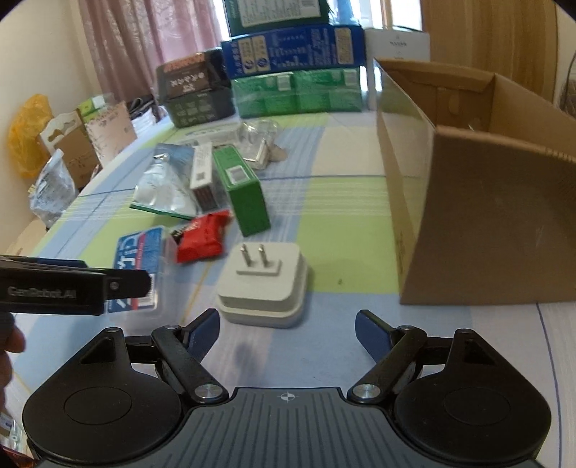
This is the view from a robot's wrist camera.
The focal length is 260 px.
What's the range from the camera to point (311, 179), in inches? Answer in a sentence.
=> The camera sees point (311, 179) at a depth of 12.7 in.
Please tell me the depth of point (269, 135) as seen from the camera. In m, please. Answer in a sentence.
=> The distance from the camera to point (269, 135) is 0.356 m.
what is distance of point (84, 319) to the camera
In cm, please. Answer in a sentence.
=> Seen from the camera, point (84, 319) lies at a depth of 21.2 cm.
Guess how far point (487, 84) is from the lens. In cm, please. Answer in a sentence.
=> The distance between the lens and point (487, 84) is 27.2 cm.
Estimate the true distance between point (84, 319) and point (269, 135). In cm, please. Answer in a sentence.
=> Measured in 3D, the distance from point (84, 319) to point (269, 135) is 32.7 cm.
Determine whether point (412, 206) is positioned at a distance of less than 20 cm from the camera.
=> yes
